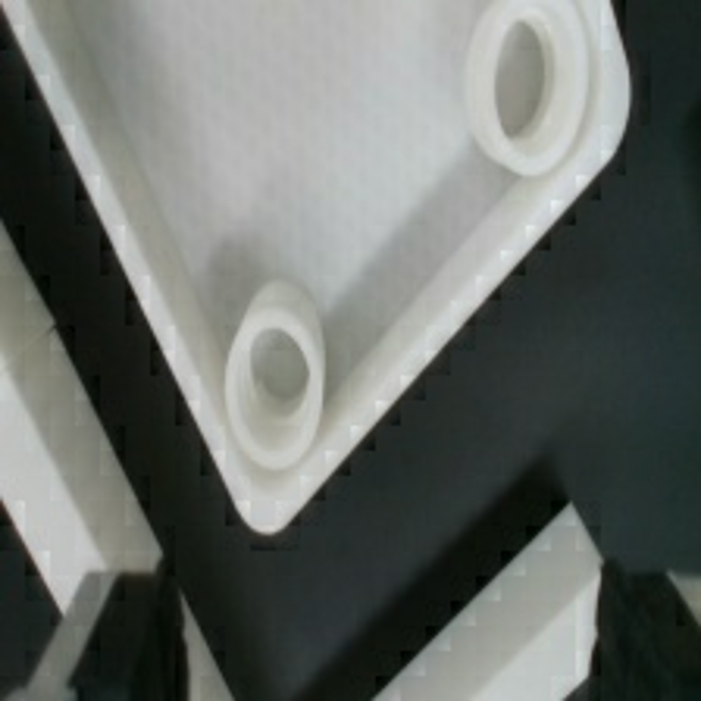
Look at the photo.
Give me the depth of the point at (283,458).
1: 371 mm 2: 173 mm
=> 2
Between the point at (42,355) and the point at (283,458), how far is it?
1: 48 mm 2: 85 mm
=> 2
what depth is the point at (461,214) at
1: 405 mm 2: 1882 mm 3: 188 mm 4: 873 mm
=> 3
